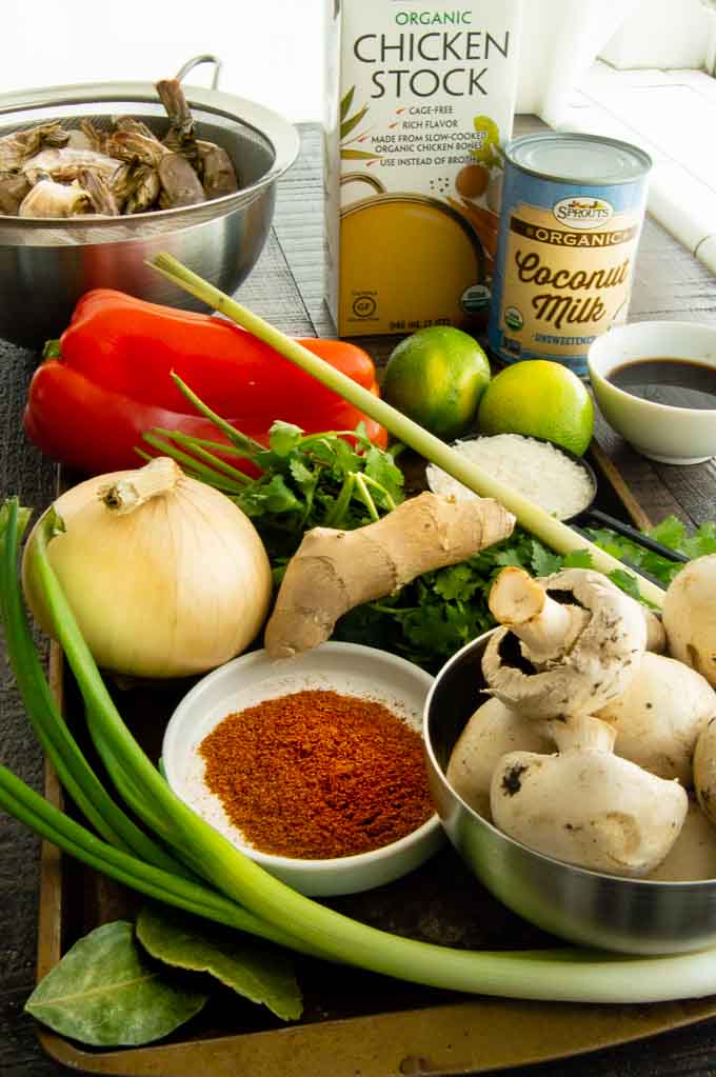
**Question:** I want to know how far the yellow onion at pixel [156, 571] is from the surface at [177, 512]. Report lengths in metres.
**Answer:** 0.025 metres

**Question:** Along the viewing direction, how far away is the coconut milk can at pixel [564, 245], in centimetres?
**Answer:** 79.9 centimetres

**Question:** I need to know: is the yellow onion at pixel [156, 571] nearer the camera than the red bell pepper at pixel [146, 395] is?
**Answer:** yes

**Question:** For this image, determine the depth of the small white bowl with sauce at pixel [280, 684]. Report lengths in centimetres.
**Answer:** 65.1 centimetres

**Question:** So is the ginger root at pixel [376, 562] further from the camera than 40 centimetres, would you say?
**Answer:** yes

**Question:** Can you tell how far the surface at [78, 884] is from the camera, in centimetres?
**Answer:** 58.3 centimetres

